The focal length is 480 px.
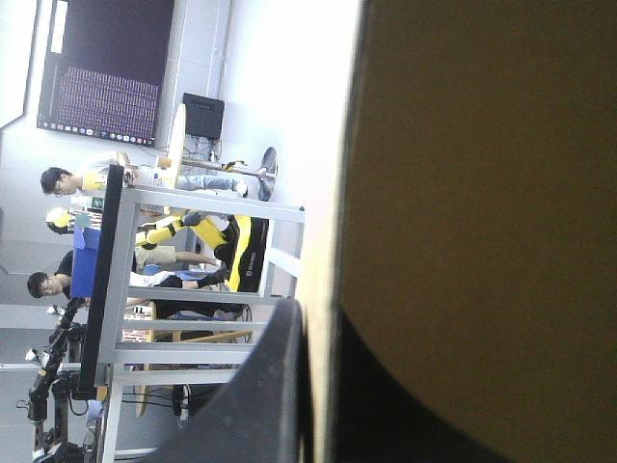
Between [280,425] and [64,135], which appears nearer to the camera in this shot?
[280,425]

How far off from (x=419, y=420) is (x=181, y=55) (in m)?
5.134

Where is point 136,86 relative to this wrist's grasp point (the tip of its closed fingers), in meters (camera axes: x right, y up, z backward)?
(-1.647, 1.222, -4.575)

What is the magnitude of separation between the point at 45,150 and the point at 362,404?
509.6cm

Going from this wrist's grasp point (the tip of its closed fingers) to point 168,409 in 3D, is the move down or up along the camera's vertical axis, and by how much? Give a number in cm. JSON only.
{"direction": "down", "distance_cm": 142.2}

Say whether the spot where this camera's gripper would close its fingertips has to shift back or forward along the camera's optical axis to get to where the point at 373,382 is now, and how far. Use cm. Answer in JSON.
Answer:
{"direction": "back", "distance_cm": 4.1}

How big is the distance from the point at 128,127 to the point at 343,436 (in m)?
5.031

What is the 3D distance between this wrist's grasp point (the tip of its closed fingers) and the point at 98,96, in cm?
501.0

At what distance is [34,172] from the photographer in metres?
4.500

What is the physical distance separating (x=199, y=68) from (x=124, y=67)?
0.702 m

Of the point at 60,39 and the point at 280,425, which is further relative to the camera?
the point at 60,39

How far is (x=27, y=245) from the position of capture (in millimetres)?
4531

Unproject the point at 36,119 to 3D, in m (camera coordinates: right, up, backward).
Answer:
(-2.478, 0.820, -4.448)

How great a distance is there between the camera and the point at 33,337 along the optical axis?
13.694 ft

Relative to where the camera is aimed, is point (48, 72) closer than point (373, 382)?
No

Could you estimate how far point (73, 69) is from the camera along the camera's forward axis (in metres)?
4.504

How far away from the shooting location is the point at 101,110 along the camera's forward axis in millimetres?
4619

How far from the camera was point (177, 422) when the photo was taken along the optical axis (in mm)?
3479

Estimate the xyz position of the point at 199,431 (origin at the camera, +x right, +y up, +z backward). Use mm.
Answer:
(-14, -31, -66)

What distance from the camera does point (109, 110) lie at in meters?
4.642

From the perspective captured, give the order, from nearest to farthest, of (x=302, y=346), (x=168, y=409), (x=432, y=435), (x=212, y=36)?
(x=432, y=435), (x=302, y=346), (x=168, y=409), (x=212, y=36)

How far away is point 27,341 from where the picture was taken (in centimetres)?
411.4

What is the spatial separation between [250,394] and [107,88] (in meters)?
5.052

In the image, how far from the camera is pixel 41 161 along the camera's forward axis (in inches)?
177.57

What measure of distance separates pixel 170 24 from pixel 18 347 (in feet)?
10.636

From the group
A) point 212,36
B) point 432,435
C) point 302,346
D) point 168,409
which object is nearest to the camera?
point 432,435

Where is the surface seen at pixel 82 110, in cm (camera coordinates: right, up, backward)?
(-210.9, 92.6, -456.6)
